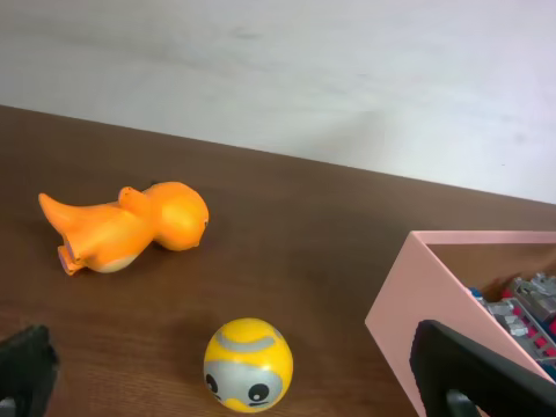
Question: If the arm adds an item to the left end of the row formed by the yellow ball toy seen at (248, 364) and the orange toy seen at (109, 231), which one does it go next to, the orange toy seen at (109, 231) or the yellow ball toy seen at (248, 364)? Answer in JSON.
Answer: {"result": "the orange toy"}

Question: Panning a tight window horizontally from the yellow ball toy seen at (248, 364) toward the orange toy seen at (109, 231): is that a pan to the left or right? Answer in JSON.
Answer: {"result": "left"}

